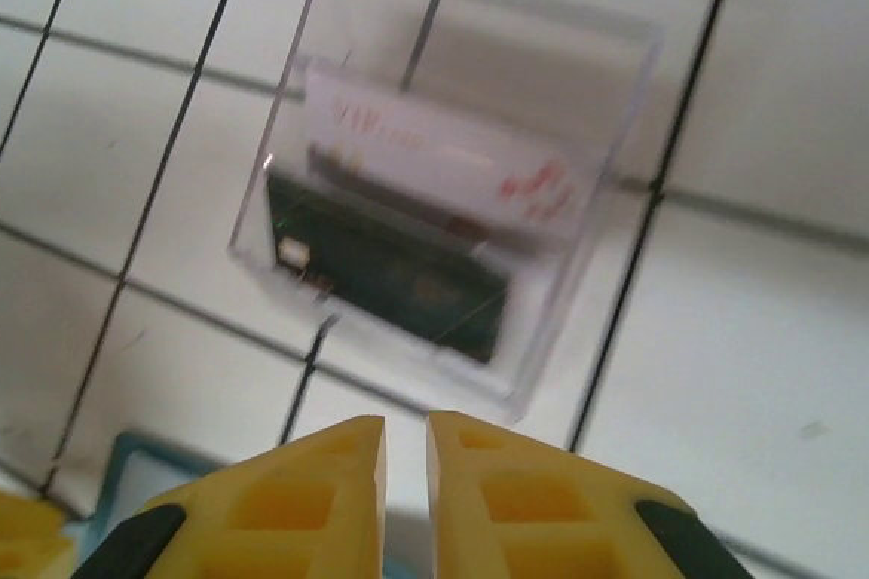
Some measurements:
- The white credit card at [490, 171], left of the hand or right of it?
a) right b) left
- a
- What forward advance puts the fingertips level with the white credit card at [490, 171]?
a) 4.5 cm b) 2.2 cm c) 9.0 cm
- c
